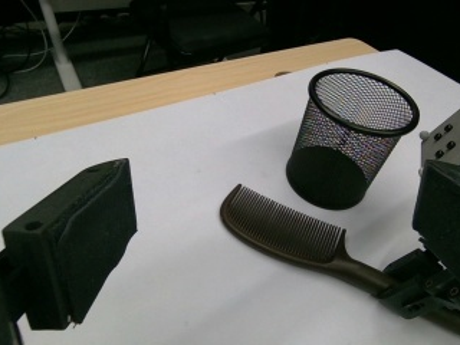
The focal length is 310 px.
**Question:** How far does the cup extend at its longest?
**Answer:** 127 millimeters

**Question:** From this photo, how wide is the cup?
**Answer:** 77 millimeters

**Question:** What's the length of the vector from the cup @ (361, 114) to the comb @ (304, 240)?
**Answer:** 133 millimeters

